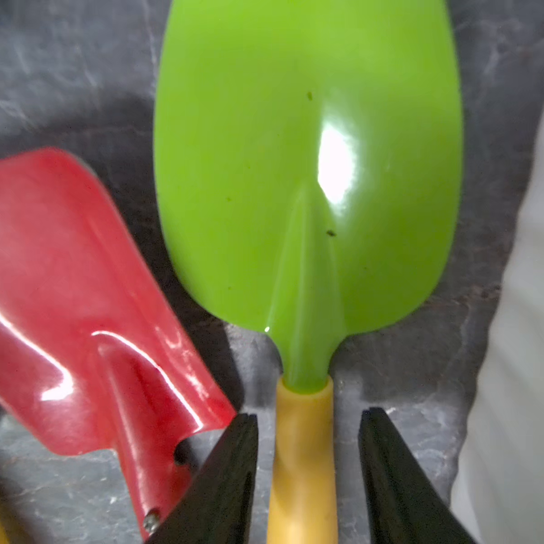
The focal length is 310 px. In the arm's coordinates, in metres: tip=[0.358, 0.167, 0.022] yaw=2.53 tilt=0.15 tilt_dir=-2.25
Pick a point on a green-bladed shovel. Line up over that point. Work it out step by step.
Green-bladed shovel: at (304, 188)
Where the gripper would land: (310, 437)
Offset right in the image ≈ -0.002 m
Offset up in the image ≈ 0.071 m
Image right, in the arm's axes = (cos(yaw), sin(yaw)) = (cos(2.53), sin(2.53)) = (-0.819, 0.574)
Image up, in the arm's axes = (-sin(yaw), cos(yaw)) = (-0.574, -0.819)
Move = offset right × image right + offset up × image up = -0.002 × (-0.819, 0.574) + 0.071 × (-0.574, -0.819) = (-0.039, -0.059) m
Goal = tip + move = (0.358, 0.167) + (-0.039, -0.059) = (0.319, 0.108) m
Length of the move = √((-0.039)² + (-0.059)²) = 0.071 m
Lined up already (within 0.02 m)? 0.071 ≥ 0.02, so no
